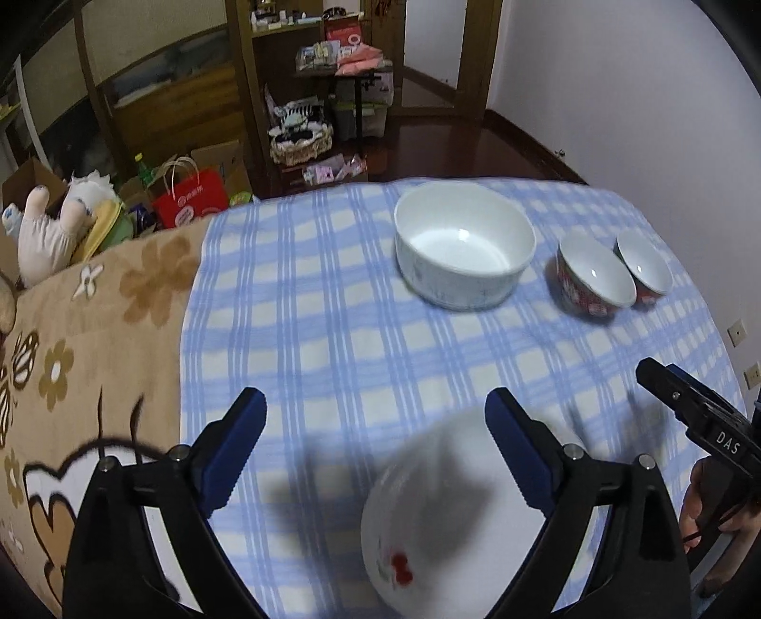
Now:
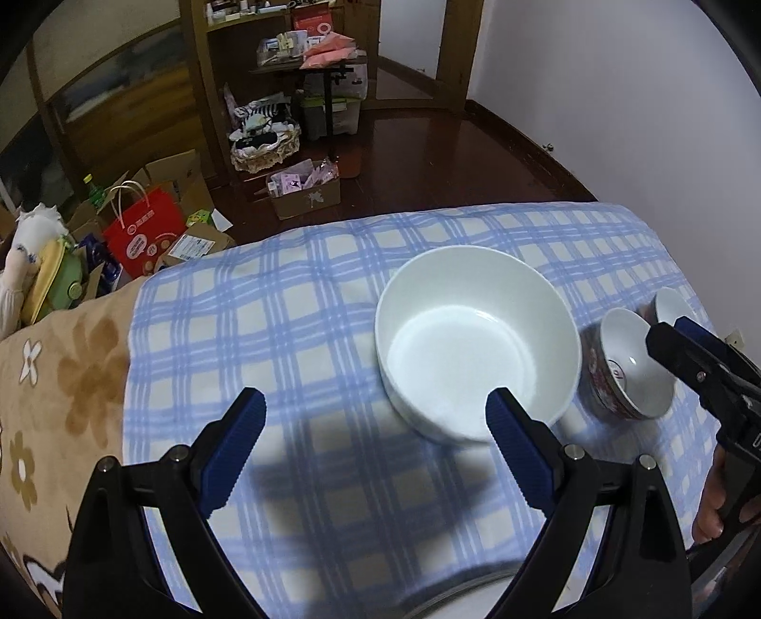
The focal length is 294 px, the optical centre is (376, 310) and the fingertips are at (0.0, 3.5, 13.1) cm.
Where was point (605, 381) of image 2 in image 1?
[568, 277]
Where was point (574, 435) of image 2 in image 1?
[546, 322]
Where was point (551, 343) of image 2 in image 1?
[523, 255]
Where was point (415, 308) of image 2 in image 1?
[423, 226]
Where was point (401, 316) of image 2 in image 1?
[412, 232]
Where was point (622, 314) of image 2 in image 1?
[586, 240]
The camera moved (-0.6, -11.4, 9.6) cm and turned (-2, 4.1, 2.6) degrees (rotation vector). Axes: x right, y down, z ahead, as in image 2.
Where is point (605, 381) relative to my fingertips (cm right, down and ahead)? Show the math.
Same point in image 1: (568, 277)
Lens distortion: too large to triangulate
Depth by eye ≈ 17.8 cm
Right of the camera ≈ 18.4 cm
Down from the camera ≈ 5.7 cm
From the fingertips = (right, down, depth) - fingertips = (18.4, 5.7, 17.8) - (0.0, 3.5, 13.1) = (18.4, 2.2, 4.7) cm
Between the fingers? no
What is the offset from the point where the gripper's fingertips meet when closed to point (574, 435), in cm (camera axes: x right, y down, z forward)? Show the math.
Same point in image 1: (546, 322)
Lens distortion: too large to triangulate
Depth by eye ≈ 19.4 cm
Right of the camera ≈ 17.1 cm
Down from the camera ≈ 10.7 cm
From the fingertips = (right, down, depth) - fingertips = (17.1, 10.7, 19.4) - (0.0, 3.5, 13.1) = (17.1, 7.2, 6.3) cm
Between the fingers? no
